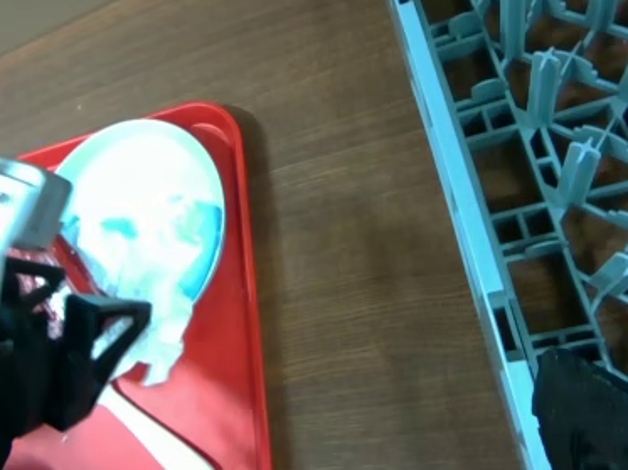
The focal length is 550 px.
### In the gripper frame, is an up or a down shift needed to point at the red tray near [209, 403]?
down

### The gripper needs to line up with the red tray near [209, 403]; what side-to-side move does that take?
0.047 m to the left

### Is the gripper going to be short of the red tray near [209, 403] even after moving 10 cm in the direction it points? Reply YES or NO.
YES

